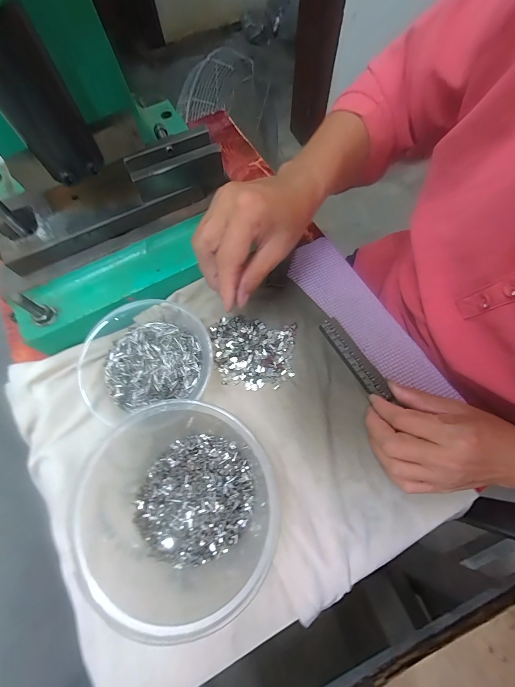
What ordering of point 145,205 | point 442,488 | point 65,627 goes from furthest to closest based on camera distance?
point 65,627 → point 145,205 → point 442,488

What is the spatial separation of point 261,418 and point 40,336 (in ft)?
0.741

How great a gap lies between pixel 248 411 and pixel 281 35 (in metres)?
2.806

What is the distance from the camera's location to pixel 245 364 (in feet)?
0.936

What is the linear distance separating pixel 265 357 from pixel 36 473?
252mm

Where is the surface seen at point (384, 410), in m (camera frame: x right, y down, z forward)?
(0.111, 0.061, 0.244)

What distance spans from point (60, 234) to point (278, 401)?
262 mm

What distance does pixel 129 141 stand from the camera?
25.7 cm

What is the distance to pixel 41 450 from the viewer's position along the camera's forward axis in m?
0.262

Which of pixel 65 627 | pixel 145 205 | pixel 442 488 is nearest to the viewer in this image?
pixel 442 488

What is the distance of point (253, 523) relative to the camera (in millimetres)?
230

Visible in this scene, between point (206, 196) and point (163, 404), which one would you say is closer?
point (163, 404)

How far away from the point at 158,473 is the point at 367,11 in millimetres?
1633

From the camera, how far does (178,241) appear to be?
294 millimetres

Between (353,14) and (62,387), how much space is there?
157.6 centimetres

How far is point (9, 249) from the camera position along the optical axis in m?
0.260

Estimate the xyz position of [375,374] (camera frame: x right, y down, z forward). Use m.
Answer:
(0.115, 0.033, 0.274)

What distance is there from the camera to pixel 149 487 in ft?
0.796

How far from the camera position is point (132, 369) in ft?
0.888

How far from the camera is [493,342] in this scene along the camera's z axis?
250 millimetres

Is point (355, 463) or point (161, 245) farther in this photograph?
point (161, 245)

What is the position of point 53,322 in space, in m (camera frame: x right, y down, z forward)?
(-0.197, -0.019, 0.266)
